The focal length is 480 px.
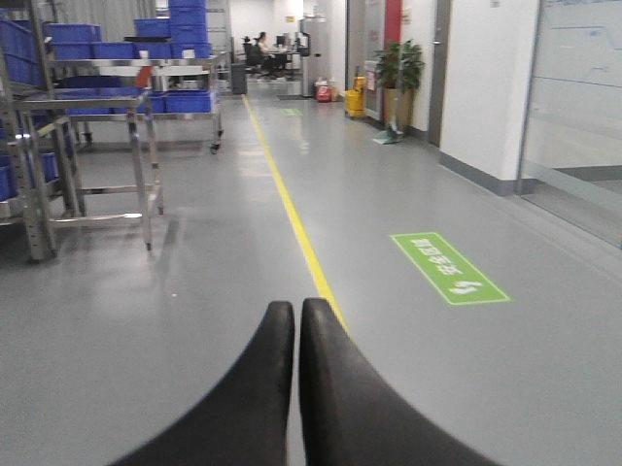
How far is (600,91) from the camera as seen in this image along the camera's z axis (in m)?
2.541

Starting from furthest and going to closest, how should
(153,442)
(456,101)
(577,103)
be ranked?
(456,101) → (577,103) → (153,442)

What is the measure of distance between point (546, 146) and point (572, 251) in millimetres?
816

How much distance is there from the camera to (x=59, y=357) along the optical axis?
5.405 ft

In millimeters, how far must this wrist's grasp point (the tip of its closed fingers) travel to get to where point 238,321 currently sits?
1791

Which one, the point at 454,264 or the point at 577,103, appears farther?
the point at 577,103

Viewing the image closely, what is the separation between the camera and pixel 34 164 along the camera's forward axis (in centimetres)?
224.2

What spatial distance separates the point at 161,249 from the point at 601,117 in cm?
238.8

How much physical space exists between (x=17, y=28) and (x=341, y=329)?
113.92 inches

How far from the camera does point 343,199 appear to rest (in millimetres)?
3243

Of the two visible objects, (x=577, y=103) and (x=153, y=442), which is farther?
(x=577, y=103)

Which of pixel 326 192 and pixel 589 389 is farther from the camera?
pixel 326 192

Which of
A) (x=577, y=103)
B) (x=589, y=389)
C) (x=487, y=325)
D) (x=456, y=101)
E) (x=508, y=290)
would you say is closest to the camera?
(x=589, y=389)

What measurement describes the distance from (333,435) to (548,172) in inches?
129.21

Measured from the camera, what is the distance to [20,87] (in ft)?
7.630

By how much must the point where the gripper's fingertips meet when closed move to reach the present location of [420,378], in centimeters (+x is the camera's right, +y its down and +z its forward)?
(37.5, 50.1, 143.3)

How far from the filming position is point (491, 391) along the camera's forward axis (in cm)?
149.4

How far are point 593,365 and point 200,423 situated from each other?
1889mm

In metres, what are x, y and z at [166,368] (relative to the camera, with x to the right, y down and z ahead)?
(-0.450, 0.515, 1.596)

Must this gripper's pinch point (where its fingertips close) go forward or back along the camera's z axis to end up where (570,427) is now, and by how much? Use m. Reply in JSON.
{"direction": "forward", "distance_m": 1.238}

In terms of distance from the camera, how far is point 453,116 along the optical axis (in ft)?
12.557

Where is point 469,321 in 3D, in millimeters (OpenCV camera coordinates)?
(638, 419, 1859)

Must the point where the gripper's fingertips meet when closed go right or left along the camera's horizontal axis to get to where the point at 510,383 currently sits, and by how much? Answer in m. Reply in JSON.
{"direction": "right", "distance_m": 0.650}

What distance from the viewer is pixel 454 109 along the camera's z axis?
380.0 cm

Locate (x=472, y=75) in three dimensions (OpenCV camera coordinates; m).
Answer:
(1.230, -1.000, 3.522)

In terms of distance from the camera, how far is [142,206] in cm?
240.8

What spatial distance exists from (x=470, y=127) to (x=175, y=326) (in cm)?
268.8
